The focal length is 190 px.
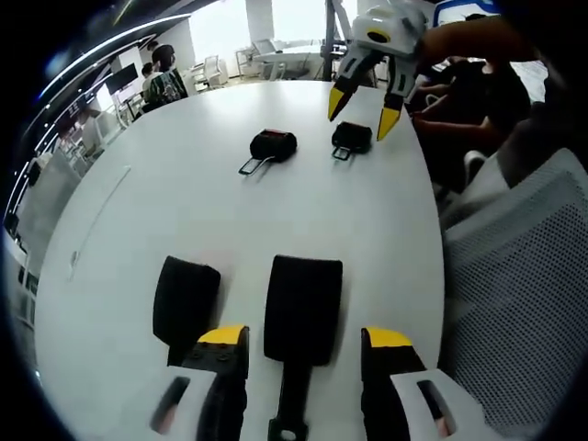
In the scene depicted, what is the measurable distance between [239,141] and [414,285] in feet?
0.932

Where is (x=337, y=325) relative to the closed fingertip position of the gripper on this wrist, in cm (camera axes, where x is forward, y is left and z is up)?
(1.6, -2.2, -1.0)

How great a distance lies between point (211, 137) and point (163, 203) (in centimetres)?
14.1

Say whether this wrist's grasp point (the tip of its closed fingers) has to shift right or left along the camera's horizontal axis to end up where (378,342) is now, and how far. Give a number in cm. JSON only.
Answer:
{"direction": "right", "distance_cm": 3.7}

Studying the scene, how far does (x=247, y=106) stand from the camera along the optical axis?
326 millimetres

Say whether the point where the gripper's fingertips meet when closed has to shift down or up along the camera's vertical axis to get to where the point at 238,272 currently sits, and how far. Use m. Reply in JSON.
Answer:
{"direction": "up", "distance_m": 0.026}

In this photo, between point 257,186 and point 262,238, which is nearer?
point 262,238

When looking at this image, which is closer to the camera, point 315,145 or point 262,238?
point 262,238

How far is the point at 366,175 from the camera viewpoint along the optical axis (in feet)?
0.680

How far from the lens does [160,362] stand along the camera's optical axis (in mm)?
109

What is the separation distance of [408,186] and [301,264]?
161mm

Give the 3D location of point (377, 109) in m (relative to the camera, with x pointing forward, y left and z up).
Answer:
(0.307, -0.146, 0.243)

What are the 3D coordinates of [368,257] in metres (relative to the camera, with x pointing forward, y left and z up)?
(0.157, -0.056, -0.021)

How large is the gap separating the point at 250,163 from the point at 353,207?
0.133 m

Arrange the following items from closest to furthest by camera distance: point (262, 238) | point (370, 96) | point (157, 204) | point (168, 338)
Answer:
1. point (168, 338)
2. point (262, 238)
3. point (157, 204)
4. point (370, 96)

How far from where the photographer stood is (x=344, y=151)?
9.01 inches

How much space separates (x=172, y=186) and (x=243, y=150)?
0.110 meters

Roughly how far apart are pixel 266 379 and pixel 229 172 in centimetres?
22.0

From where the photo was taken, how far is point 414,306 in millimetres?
133

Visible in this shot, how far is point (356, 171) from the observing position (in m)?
0.210

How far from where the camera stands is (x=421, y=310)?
0.429 feet

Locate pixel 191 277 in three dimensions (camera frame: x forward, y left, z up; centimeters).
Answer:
(12.4, 8.2, -3.3)

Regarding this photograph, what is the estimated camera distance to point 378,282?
0.479 ft

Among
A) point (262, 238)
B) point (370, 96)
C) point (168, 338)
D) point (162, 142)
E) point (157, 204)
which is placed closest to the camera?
point (168, 338)

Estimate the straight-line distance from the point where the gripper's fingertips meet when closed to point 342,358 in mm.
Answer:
41

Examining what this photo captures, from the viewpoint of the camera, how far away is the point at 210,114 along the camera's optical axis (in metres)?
0.323

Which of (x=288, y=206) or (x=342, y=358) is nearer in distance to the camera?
(x=342, y=358)
